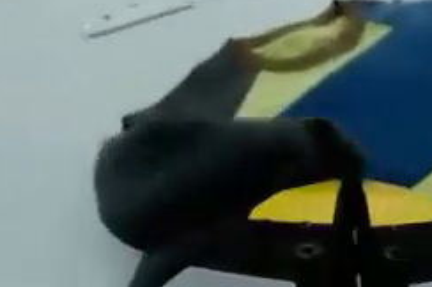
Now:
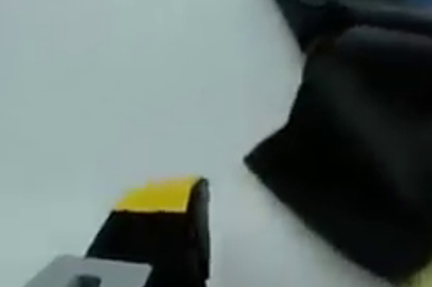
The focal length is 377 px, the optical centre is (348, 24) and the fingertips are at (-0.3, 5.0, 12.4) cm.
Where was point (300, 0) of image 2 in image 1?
[130, 192]
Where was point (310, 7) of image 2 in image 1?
[137, 204]
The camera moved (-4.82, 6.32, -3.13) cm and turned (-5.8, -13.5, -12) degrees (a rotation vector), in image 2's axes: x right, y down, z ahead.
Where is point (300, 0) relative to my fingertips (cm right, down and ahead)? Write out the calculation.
Match in image 1: (130, 192)
Lens distortion: too large to triangulate
Depth ~ 23.5 cm
Right of the camera = (x - centre x) * depth / focal length = (300 - 348) * 23.5 / 377 = -3.0 cm
Down from the camera = (y - centre y) * depth / focal length = (0 - 24) * 23.5 / 377 = -1.5 cm
From the fingertips = (right, down, depth) - fingertips = (-3.0, -1.5, 23.5) - (-0.3, 5.0, 12.4) = (-2.7, -6.5, 11.1) cm
Is that point where the fingertips would close? no
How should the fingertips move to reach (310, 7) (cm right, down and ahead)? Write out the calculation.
Match in image 1: (137, 204)
Lens distortion: too large to triangulate
Depth ~ 22.6 cm
Right of the camera = (x - centre x) * depth / focal length = (310 - 348) * 22.6 / 377 = -2.3 cm
Down from the camera = (y - centre y) * depth / focal length = (7 - 24) * 22.6 / 377 = -1.0 cm
From the fingertips = (right, down, depth) - fingertips = (-2.3, -1.0, 22.6) - (-0.3, 5.0, 12.4) = (-2.0, -6.0, 10.2) cm
Is that point where the fingertips would close? no
